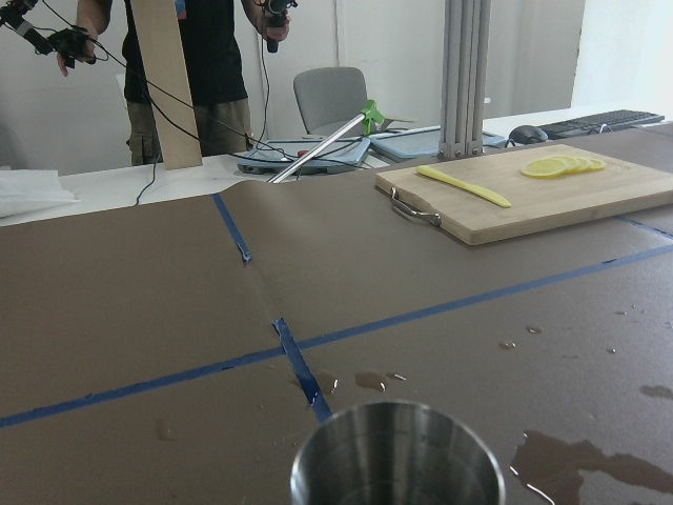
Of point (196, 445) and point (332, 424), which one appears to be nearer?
point (332, 424)

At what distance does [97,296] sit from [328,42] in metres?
2.360

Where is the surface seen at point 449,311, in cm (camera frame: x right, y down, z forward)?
(8.9, 4.5, 38.7)

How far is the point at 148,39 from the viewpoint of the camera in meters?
1.107

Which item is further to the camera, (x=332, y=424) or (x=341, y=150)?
(x=341, y=150)

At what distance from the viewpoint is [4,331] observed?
1.299 ft

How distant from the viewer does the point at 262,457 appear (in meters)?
0.267

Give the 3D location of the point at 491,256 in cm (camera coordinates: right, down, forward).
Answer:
(14.9, 0.1, 47.1)

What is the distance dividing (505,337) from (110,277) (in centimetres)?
36.3

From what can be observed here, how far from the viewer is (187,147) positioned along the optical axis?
122.5 centimetres

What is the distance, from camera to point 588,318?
368 millimetres

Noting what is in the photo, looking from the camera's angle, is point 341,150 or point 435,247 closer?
point 435,247

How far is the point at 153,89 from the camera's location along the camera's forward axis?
1148 millimetres

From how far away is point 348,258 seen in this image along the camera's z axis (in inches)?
19.06

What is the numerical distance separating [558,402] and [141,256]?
416 millimetres

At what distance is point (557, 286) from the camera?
1.351 ft

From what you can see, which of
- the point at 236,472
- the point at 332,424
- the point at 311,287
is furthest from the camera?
the point at 311,287

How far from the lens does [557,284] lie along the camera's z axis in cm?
41.5

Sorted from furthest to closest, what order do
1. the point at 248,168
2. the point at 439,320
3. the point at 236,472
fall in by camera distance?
the point at 248,168, the point at 439,320, the point at 236,472

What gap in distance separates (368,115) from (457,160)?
26.04 inches

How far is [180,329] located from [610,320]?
1.075 feet

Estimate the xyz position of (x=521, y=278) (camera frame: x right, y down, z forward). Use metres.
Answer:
(0.161, 0.020, 0.428)

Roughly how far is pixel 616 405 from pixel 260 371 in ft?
0.726
